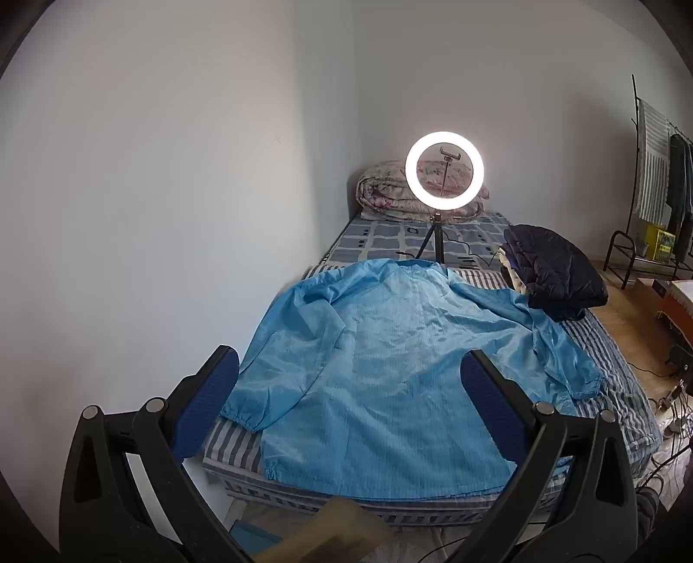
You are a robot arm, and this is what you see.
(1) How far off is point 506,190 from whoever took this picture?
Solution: 1676 millimeters
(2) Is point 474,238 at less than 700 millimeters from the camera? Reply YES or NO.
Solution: NO
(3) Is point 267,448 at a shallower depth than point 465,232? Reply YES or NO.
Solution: YES
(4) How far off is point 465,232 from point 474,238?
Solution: 99 millimeters
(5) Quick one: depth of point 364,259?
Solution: 1032 millimeters
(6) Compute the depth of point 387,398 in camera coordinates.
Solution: 453 millimeters
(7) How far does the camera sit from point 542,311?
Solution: 568 millimeters
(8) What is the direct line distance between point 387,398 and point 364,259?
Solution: 647 millimeters
